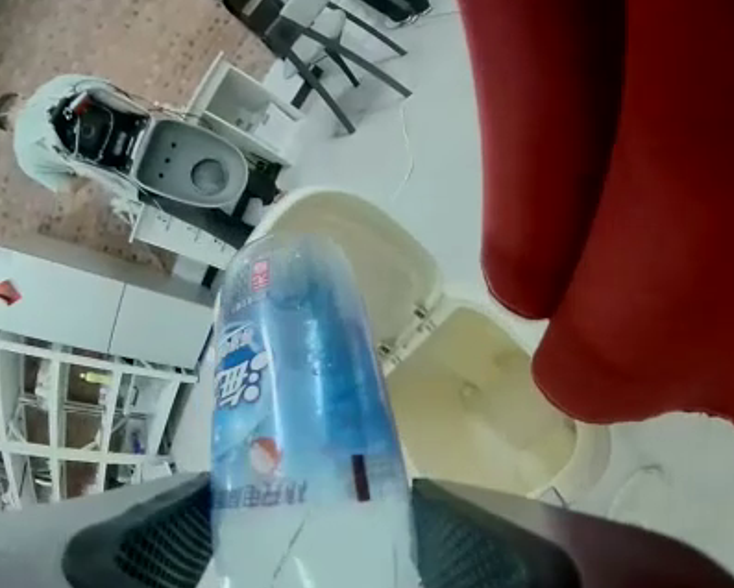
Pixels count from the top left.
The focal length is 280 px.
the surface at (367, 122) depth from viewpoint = 134 centimeters
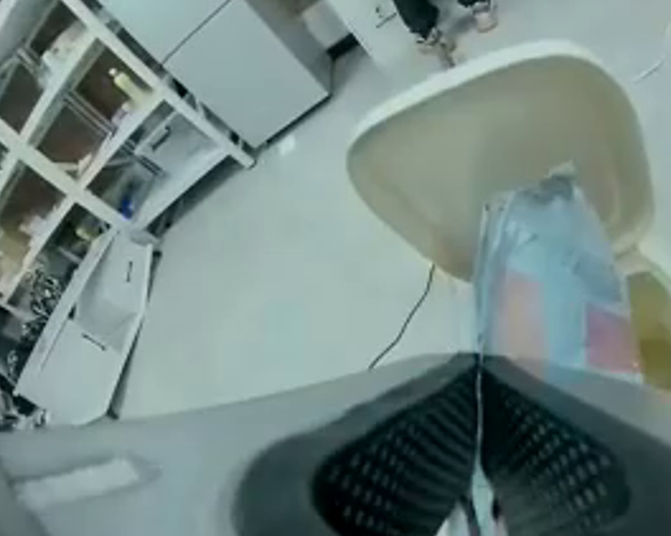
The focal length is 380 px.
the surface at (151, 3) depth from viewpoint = 146 centimeters
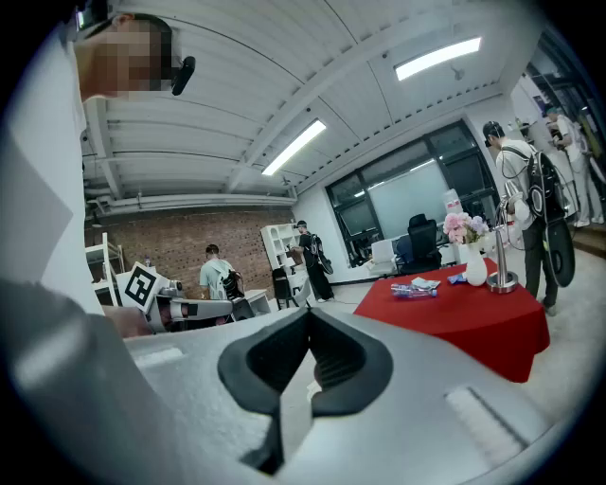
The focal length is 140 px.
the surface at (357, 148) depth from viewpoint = 265 centimeters
